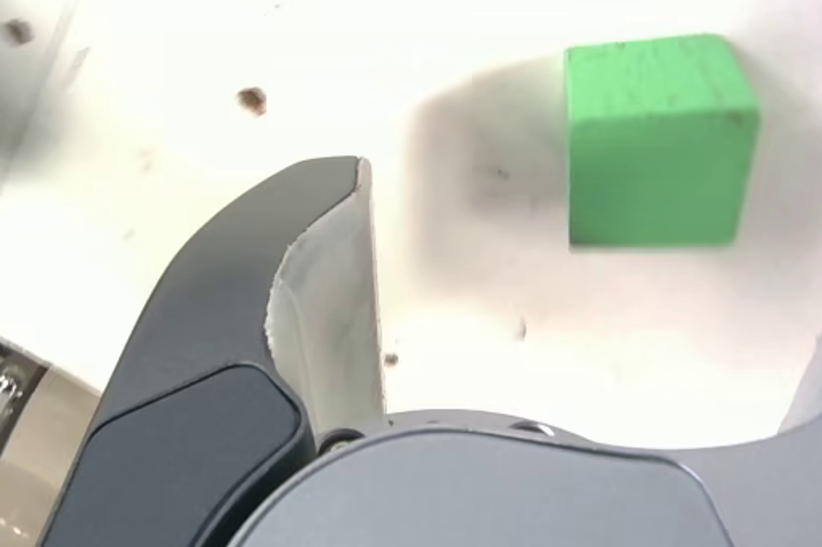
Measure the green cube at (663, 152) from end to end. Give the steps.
Actual span: about 5.4 cm
Opposite edges: (660, 40), (666, 245)
Span in pixels = sqrt((666 - 660)^2 + (245 - 40)^2) = 205 px
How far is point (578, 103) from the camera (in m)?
0.15
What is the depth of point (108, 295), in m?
0.29
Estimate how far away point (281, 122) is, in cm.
21.0
